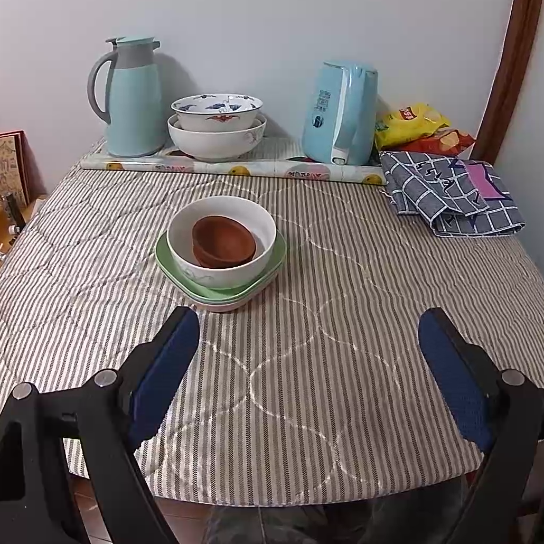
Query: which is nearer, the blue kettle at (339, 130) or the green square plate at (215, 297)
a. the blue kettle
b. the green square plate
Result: b
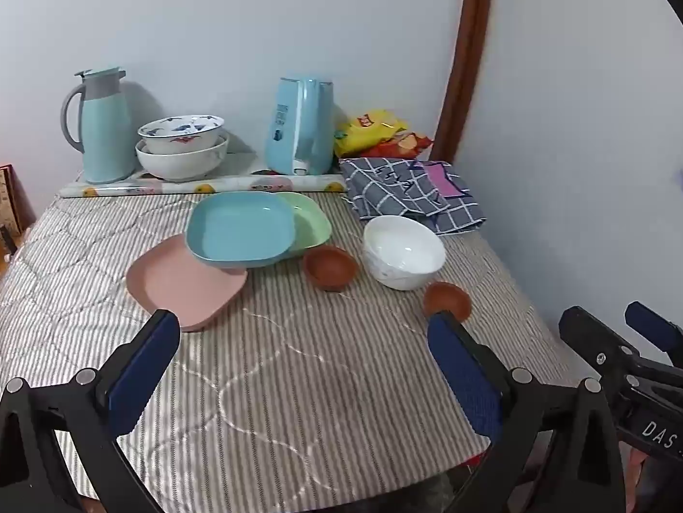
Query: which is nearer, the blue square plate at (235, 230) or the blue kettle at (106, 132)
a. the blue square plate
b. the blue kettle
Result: a
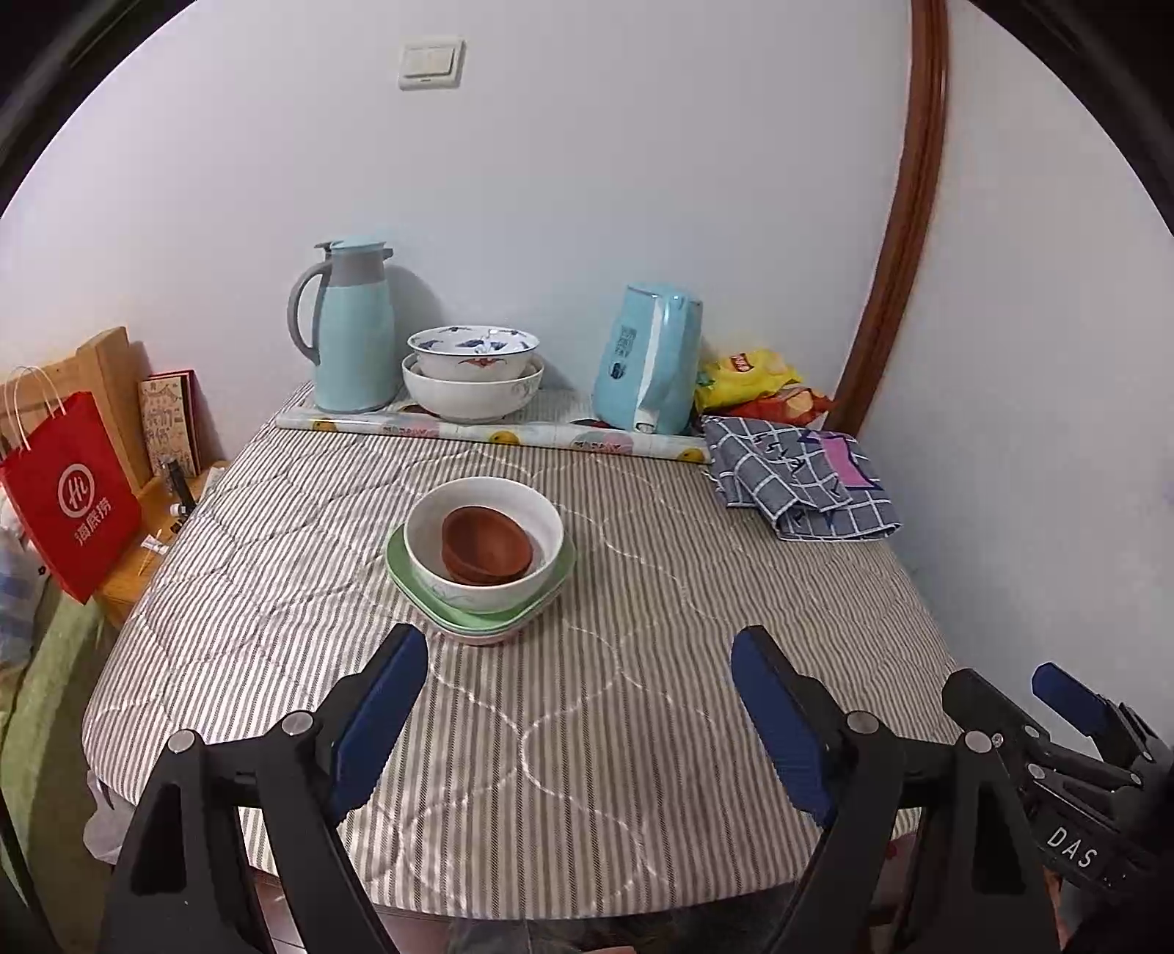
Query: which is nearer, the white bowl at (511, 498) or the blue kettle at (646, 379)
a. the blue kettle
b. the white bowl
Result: b
